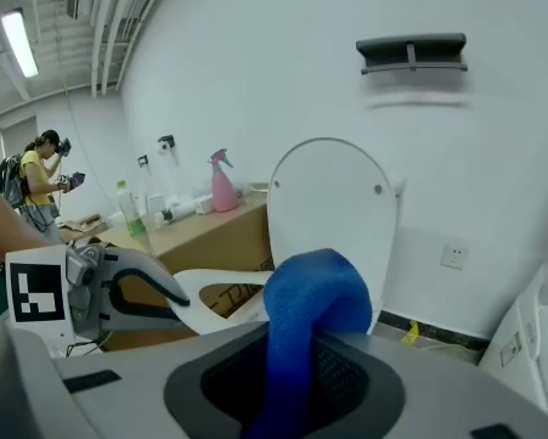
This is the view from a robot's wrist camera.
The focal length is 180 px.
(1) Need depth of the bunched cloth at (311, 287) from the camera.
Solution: around 9.4 cm
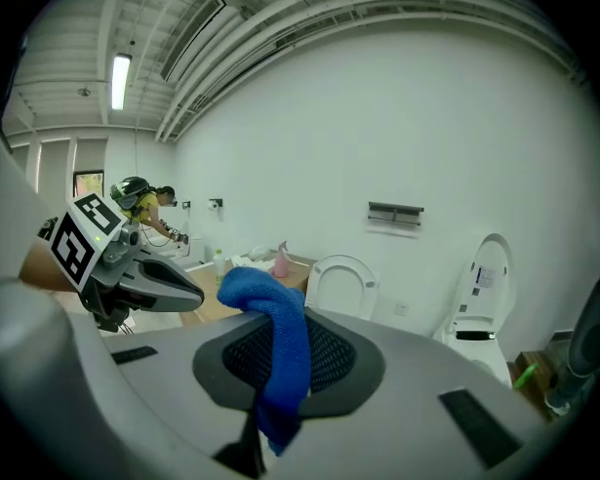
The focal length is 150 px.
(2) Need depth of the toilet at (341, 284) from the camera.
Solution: around 72.8 cm
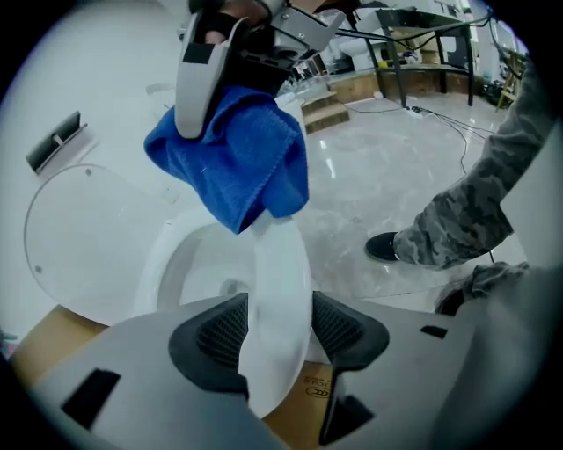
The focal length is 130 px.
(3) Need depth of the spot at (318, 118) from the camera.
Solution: around 96.5 cm
